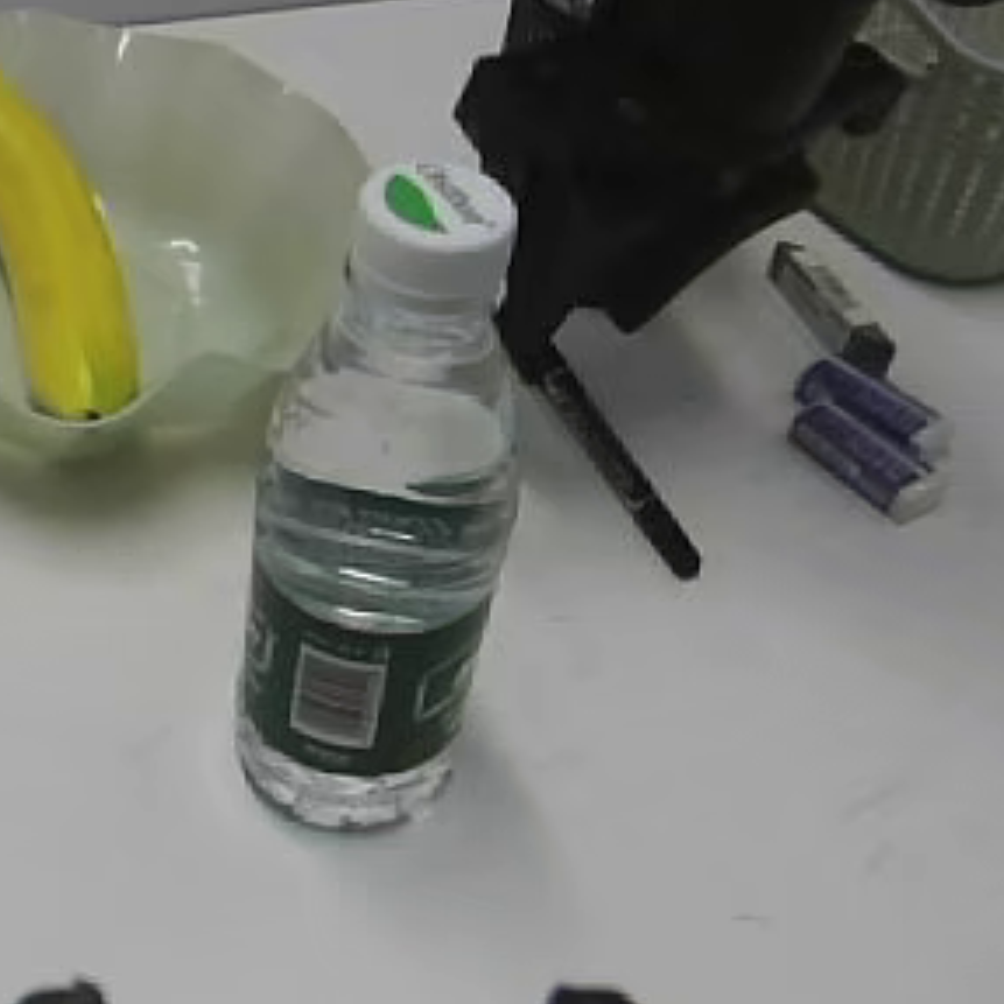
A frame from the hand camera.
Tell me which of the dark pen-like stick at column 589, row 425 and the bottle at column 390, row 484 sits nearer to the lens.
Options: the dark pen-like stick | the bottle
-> the bottle
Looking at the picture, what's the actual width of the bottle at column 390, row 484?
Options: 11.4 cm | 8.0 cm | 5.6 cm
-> 5.6 cm
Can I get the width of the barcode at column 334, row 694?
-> 2.0 cm
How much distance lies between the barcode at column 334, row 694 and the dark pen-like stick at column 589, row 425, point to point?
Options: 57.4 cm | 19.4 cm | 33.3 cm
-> 19.4 cm
